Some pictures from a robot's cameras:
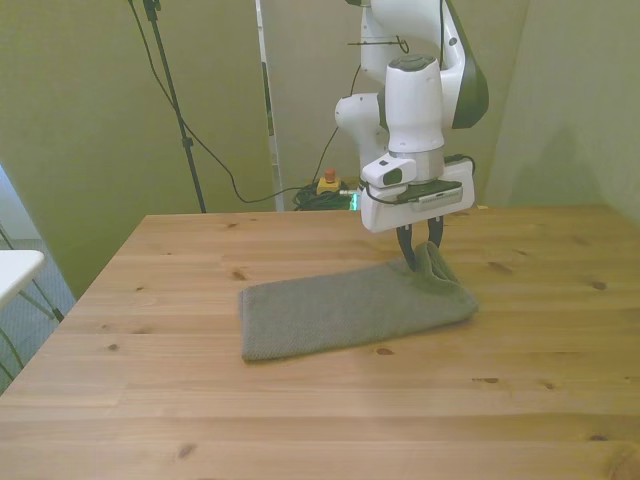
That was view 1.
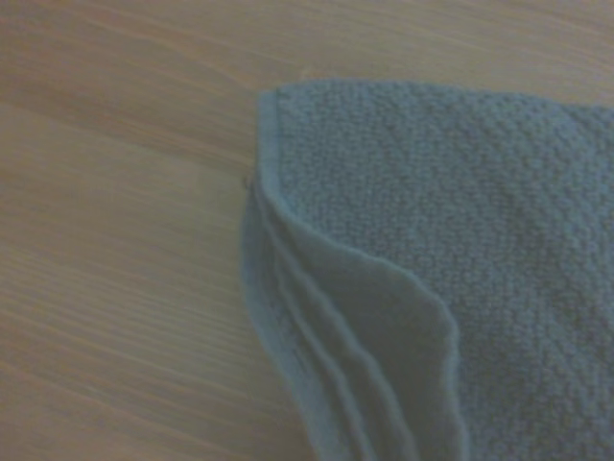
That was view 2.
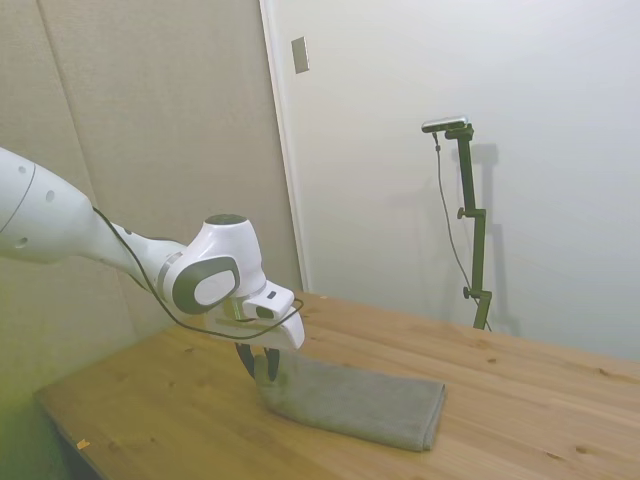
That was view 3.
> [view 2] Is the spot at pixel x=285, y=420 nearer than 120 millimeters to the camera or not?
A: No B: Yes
A
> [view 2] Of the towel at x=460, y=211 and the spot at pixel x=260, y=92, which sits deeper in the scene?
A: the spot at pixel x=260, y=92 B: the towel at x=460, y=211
A
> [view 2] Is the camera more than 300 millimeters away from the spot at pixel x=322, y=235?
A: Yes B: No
B
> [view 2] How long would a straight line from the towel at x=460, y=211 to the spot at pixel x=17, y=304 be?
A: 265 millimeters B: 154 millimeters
B
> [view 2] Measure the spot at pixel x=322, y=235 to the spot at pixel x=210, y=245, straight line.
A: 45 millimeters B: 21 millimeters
A
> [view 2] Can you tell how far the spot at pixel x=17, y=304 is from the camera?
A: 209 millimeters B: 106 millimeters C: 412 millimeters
A
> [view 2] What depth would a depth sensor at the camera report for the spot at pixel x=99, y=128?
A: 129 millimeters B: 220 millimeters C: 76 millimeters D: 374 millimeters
B
